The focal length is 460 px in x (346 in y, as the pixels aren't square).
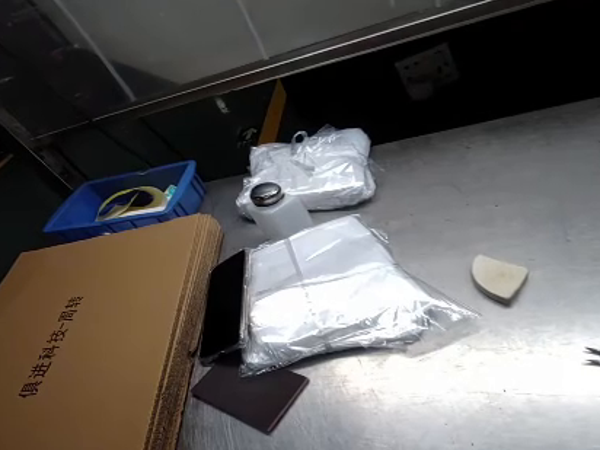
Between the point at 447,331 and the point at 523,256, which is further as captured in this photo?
the point at 523,256

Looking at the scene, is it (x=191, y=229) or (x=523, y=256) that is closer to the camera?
(x=523, y=256)

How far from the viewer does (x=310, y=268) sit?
0.504 m

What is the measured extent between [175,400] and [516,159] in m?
0.555

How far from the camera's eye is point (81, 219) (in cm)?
76.8

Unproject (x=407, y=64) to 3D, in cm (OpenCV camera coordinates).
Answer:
(17.3, -35.3, 83.7)

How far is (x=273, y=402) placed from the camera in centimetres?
40.7

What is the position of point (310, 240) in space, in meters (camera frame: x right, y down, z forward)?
(0.010, 0.025, 0.547)

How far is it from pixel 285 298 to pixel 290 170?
272 mm

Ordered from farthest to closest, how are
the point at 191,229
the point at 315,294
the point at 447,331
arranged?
the point at 191,229
the point at 315,294
the point at 447,331

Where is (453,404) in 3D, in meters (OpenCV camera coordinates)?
(0.122, 0.191, 0.369)

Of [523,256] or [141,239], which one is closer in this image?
[523,256]

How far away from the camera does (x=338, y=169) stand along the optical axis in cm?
62.7

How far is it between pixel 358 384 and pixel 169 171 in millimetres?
548

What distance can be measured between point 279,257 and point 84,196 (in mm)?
483

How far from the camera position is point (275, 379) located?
42.6cm

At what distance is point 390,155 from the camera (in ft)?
2.337

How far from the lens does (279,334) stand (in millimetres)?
441

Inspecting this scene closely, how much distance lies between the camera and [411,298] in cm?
44.6

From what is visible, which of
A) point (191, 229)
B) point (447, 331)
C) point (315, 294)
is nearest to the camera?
point (447, 331)

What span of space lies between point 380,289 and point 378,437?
17.4cm

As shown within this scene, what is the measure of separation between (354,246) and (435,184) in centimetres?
18.5

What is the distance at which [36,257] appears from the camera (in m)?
0.686
